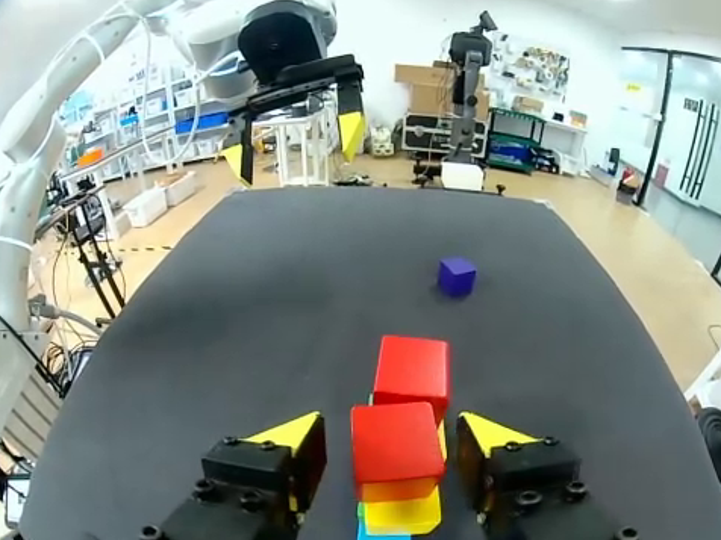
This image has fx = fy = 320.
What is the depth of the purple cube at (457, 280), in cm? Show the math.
Physical size ≈ 4.6 cm
Edge pixels: (457, 257), (457, 298)
Apparent size = 298 − 257 = 41 px
Distance = focal length × physical size ÷ apparent size = 320 × 4.6 ÷ 41 = 35.9 cm
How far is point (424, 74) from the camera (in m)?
3.017
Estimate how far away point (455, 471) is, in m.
0.202
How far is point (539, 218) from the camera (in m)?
0.548
